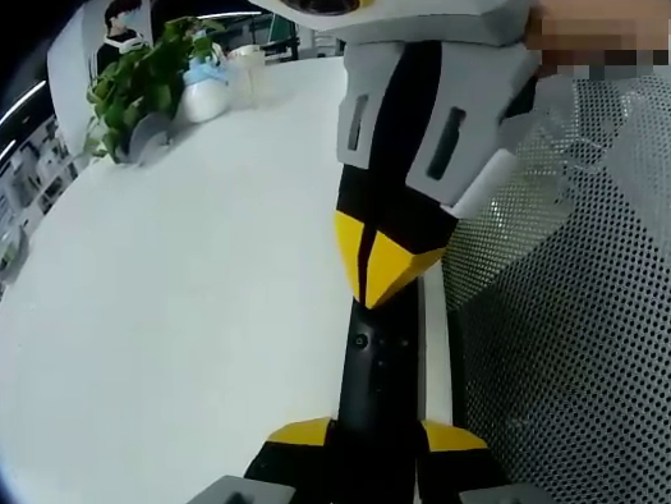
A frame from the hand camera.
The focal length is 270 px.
From the camera, how far is the spot at pixel (313, 438)?
A. 12 cm
B. 8 cm
C. 4 cm
D. 6 cm
B. 8 cm
Find the depth of the spot at pixel (179, 143).
A. 23 cm
B. 13 cm
C. 42 cm
D. 7 cm
C. 42 cm
Need depth of the white desk at (173, 316) from the camera.
A. 8 cm
B. 17 cm
C. 4 cm
D. 36 cm
B. 17 cm
Which is at a greater distance from the camera, the spot at pixel (377, 346) or the black remote control at (377, 399)?
A. the black remote control at (377, 399)
B. the spot at pixel (377, 346)
B. the spot at pixel (377, 346)
what depth is the spot at pixel (215, 92) at
A. 47 cm
B. 74 cm
C. 115 cm
A. 47 cm
Distance between the spot at pixel (464, 161) and the black remote control at (377, 399) please
A. 5 cm
B. 11 cm
B. 11 cm
If I drew a straight line from the white desk at (173, 316) to the spot at pixel (348, 357), how long would it be?
A. 14 cm
B. 6 cm
C. 9 cm
A. 14 cm
